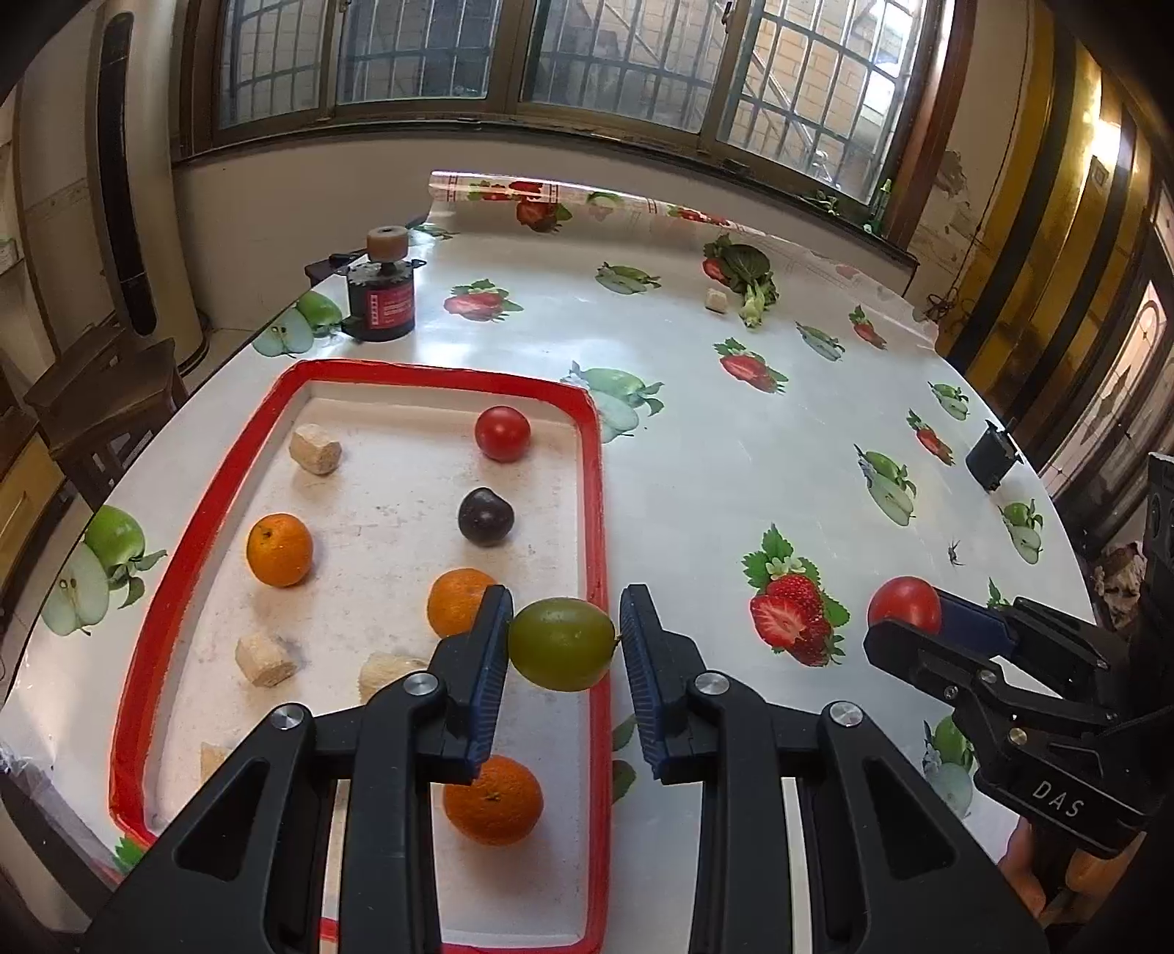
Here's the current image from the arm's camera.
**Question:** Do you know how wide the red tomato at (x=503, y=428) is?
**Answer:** approximately 31 mm

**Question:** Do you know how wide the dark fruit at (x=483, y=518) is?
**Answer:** approximately 27 mm

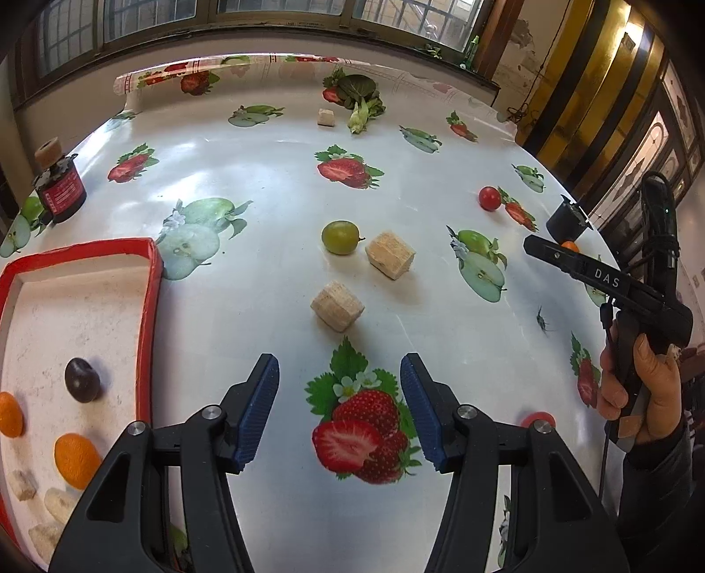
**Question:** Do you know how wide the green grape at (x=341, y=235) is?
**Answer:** approximately 27 mm

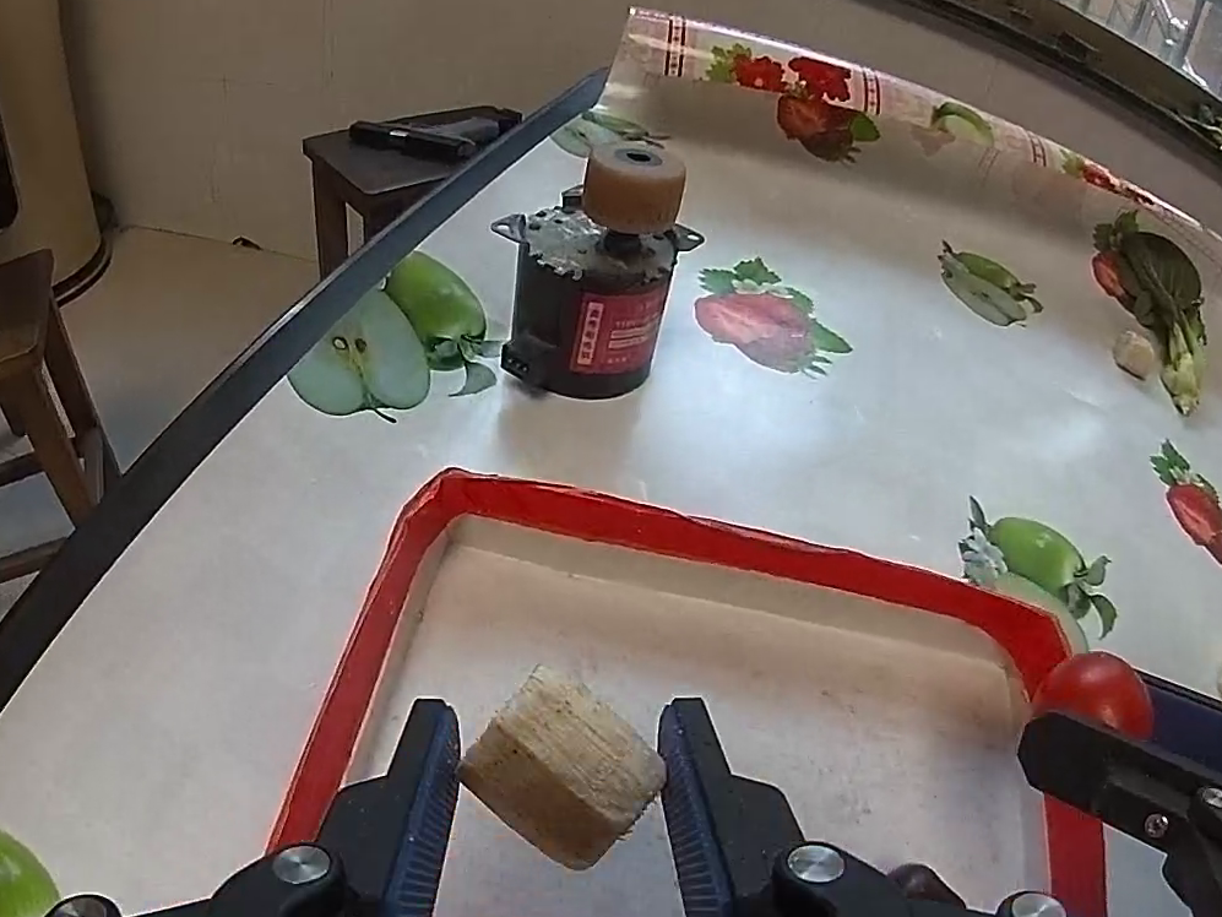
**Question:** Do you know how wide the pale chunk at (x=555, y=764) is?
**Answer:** approximately 26 mm

